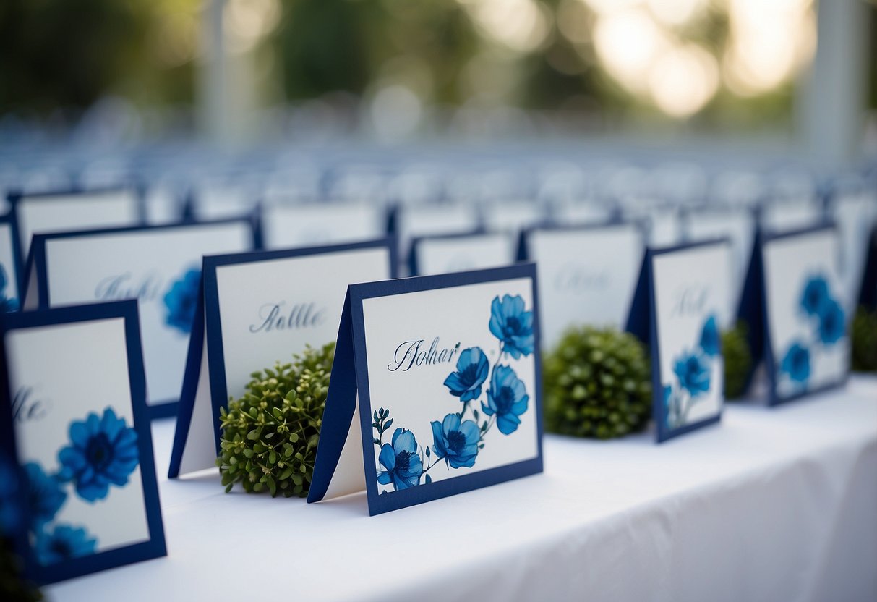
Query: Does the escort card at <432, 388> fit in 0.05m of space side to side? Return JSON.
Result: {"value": false}
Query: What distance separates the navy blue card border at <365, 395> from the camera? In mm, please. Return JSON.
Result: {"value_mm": 479}
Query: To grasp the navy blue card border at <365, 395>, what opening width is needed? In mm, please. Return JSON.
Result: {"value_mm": 89}
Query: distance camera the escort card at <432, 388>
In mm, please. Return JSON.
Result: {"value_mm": 499}
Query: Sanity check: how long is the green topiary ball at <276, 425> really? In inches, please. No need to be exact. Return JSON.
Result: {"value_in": 3}
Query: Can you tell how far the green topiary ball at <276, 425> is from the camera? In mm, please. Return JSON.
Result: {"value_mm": 496}
